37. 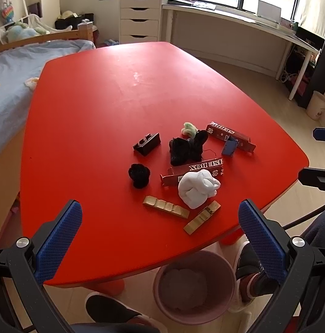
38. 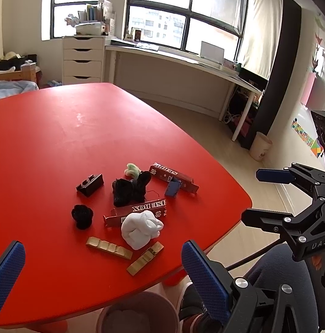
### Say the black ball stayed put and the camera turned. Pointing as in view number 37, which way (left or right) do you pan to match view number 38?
Right.

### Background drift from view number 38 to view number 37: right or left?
Right.

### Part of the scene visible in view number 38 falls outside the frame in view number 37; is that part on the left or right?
Right.

